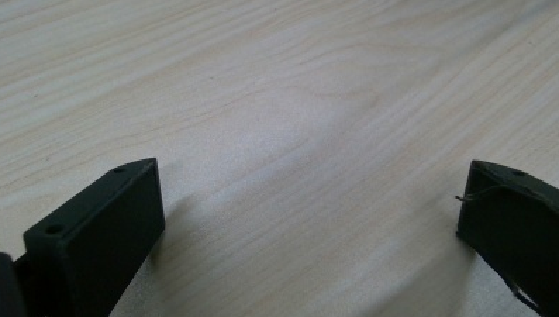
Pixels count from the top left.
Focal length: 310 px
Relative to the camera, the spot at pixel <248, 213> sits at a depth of 4 in.
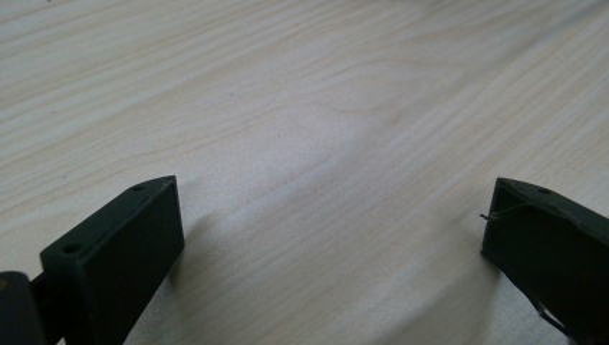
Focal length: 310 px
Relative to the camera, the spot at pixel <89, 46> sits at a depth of 5 in.
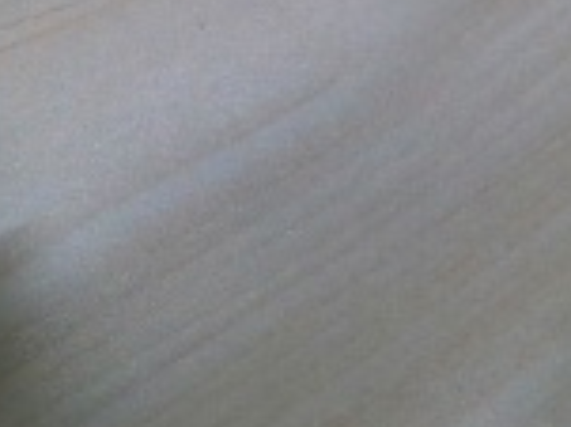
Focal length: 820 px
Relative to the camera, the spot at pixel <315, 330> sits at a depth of 4 in.
